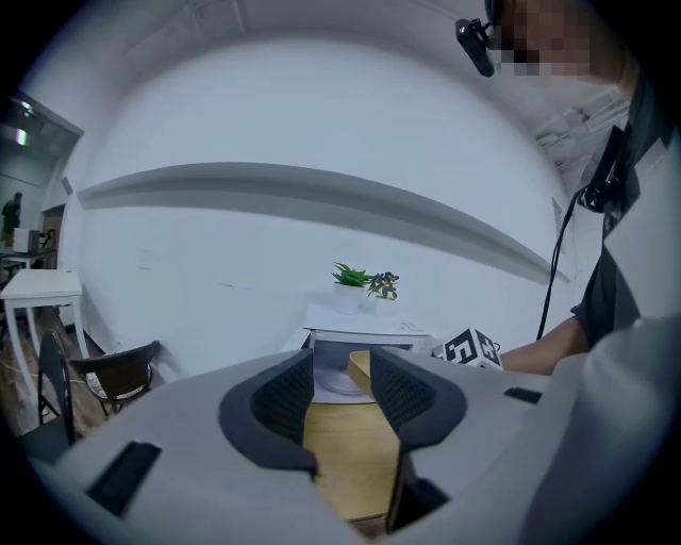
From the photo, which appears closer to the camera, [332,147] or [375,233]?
[332,147]

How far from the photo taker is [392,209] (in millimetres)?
727

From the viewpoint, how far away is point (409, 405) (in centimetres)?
6.0

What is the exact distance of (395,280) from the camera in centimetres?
57.2

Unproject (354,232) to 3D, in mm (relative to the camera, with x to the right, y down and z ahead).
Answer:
(62, -177, 709)

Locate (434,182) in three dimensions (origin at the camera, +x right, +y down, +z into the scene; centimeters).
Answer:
(40.2, -38.5, 58.1)

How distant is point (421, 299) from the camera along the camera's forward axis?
29.76 inches

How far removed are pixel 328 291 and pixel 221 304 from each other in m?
0.51

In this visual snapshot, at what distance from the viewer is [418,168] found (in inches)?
22.49

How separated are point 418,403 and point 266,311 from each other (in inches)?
28.52

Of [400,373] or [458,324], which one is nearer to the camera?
[400,373]

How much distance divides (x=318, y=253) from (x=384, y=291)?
32.4 cm

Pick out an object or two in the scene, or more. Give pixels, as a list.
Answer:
- container (359, 370)

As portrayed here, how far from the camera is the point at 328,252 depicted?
69.7cm

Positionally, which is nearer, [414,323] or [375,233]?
[414,323]

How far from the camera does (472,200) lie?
0.61 metres

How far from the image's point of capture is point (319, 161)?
0.53m

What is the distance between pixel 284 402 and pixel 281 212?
0.73 metres
